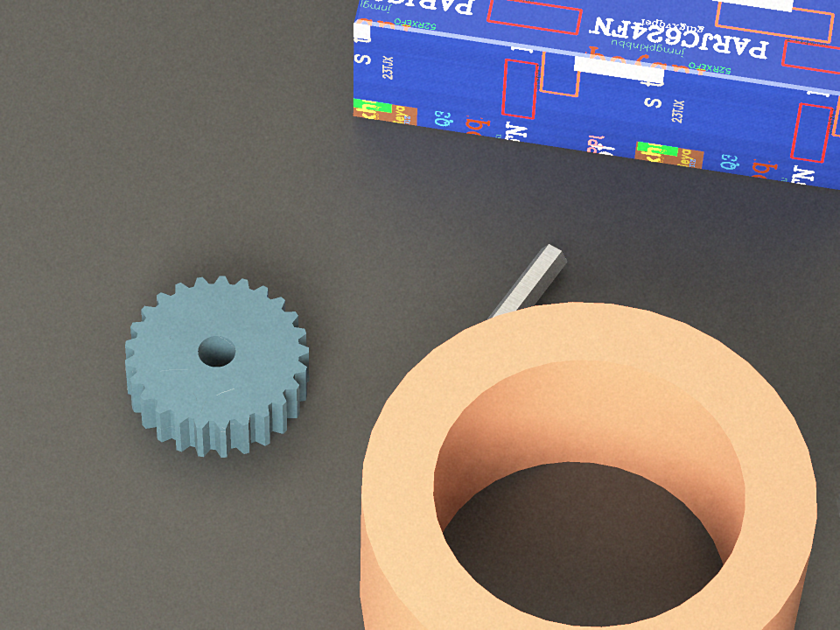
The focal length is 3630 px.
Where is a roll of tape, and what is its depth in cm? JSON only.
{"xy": [586, 412], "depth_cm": 92.2}
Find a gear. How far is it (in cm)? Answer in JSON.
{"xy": [204, 390], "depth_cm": 93.6}
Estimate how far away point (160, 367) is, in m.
0.940
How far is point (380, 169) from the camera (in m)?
0.994
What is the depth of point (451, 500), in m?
0.923
